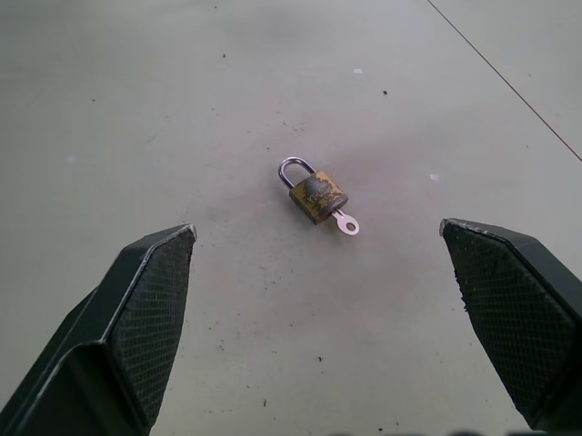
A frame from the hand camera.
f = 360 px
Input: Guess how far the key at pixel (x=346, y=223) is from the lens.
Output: 19.7 cm
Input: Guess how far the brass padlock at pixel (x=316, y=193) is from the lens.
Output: 19.7 cm
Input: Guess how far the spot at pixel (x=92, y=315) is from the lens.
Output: 6.0 cm
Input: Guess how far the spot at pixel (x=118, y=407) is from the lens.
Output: 6.3 cm
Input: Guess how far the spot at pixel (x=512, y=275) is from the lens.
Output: 7.1 cm
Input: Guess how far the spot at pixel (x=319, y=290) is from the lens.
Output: 18.0 cm
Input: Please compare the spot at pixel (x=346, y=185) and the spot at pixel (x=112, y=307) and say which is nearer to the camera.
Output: The spot at pixel (x=112, y=307)
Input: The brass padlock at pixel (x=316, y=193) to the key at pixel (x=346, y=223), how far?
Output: 2.3 cm
